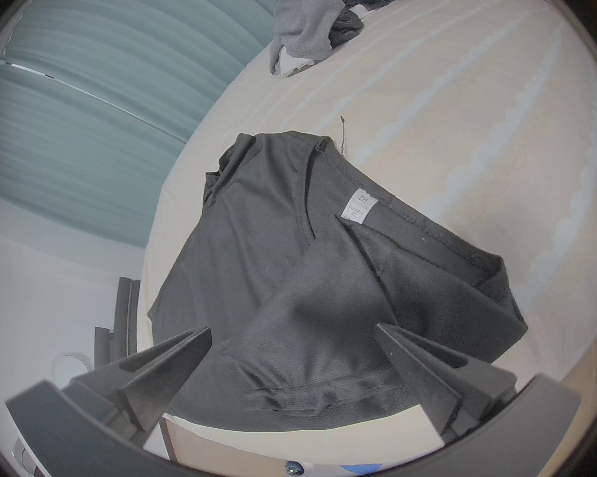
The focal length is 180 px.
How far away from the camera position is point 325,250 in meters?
0.135

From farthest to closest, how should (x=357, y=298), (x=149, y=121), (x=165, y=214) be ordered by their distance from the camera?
1. (x=149, y=121)
2. (x=165, y=214)
3. (x=357, y=298)

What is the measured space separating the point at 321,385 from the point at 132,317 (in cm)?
238.8

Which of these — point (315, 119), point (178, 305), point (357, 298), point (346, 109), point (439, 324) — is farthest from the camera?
point (178, 305)

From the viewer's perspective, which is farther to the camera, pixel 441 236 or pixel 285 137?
pixel 285 137

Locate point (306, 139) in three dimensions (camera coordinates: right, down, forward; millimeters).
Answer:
(9, -108, 179)

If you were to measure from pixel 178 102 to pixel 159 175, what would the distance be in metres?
0.717

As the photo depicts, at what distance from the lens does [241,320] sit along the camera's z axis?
0.174 m

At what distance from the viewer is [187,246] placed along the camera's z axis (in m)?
0.327

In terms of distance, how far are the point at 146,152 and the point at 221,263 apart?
5.568ft

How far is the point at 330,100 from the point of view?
194 millimetres

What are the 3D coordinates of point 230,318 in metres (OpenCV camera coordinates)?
(-0.078, 0.093, 0.186)

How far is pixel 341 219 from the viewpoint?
0.137 m

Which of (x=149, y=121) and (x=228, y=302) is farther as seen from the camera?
(x=149, y=121)

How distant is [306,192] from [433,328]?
14.8 cm

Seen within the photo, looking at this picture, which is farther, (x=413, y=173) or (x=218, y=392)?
(x=218, y=392)

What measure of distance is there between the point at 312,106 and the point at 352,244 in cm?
20.8

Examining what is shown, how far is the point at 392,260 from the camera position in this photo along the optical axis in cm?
10.7

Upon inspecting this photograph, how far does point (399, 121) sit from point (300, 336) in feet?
0.658

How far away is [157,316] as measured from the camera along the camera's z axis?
0.366m

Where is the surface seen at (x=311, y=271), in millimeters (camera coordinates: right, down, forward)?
(10, 25, 137)

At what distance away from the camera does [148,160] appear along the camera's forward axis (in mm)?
1199

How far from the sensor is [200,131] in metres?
0.784
